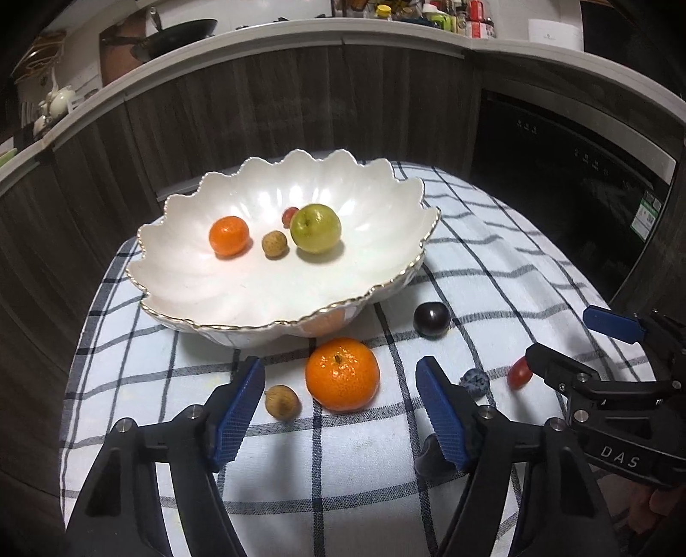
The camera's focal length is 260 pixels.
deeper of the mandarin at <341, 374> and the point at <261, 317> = The point at <261, 317>.
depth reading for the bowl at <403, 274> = 153 millimeters.
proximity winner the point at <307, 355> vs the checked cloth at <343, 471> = The checked cloth at <343, 471>.
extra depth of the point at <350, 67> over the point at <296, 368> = 299 millimeters.
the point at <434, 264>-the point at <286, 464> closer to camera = The point at <286, 464>.
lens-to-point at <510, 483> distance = 107 millimeters.
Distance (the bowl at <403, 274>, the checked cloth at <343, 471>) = 124 millimeters.
